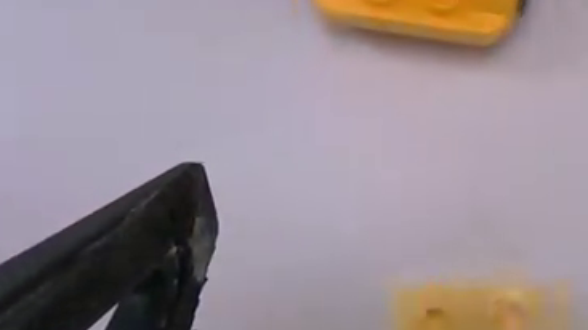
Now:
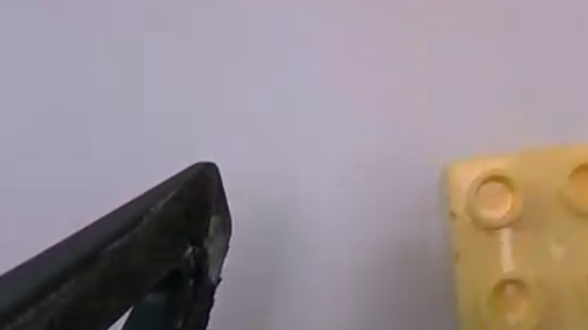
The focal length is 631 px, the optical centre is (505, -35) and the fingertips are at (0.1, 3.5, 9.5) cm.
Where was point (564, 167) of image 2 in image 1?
[490, 305]
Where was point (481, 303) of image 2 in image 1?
out of view
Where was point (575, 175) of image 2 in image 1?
[499, 312]
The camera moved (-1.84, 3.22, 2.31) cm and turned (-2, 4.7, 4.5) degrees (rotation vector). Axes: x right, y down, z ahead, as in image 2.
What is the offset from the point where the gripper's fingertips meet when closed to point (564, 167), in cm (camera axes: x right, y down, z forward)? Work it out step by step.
Same point in image 1: (490, 305)
Lens distortion: small
Corrected for the turn = (490, 305) rotated by (2, -4.7, -4.5) degrees = (464, 280)
Disparity in y = 280 - 167 = 113 px
Pixels from centre = 280 - (-35) = 315 px
Depth = (focal length · move down - pixels from centre · move ahead) / disparity = (631 · 3.22 - 315 · 2.31) / 113 = (2031.82 - 727.65) / 113 = 1304.17 / 113 = 11.5 cm
Right of the camera = (x - centre x) · depth / focal length = (564 - 505) · 11.5 / 631 = 1.1 cm
Down from the camera = (y - centre y) · depth / focal length = (167 - (-35)) · 11.5 / 631 = 3.7 cm
From the fingertips = (right, down, depth) - fingertips = (1.1, 3.7, 11.5) - (0.1, 3.5, 9.5) = (1.0, 0.2, 2.0) cm
Between the fingers? no
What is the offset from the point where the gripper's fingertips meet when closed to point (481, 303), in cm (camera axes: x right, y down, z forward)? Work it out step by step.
Same point in image 1: out of view, so can't triangulate
Depth by eye ≈ 10.0 cm
Right of the camera = (x - centre x) · depth / focal length = (481 - 505) · 10.0 / 631 = -0.4 cm
Down from the camera = (y - centre y) · depth / focal length = (303 - (-35)) · 10.0 / 631 = 5.4 cm
From the fingertips = (right, down, depth) - fingertips = (-0.4, 5.4, 10.0) - (0.1, 3.5, 9.5) = (-0.5, 1.9, 0.5) cm
Between the fingers? no
